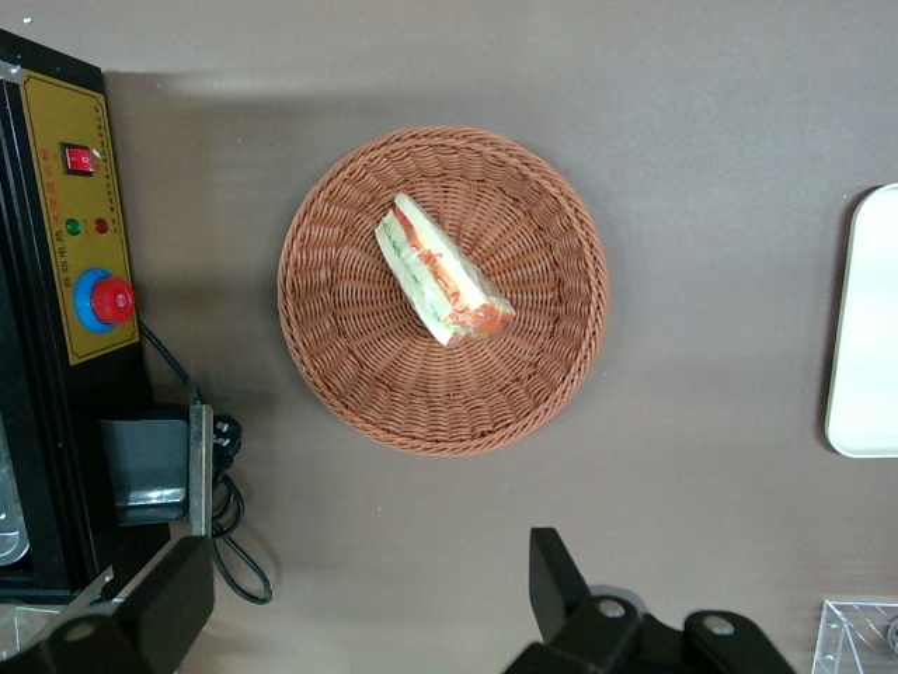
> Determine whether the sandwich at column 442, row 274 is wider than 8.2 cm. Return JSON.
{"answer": false}
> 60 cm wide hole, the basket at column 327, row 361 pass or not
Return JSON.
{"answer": true}
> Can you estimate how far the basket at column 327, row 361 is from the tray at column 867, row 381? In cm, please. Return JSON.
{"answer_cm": 52.8}
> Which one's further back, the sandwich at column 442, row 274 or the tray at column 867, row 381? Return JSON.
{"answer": "tray"}
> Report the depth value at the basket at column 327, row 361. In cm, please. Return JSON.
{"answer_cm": 52.0}
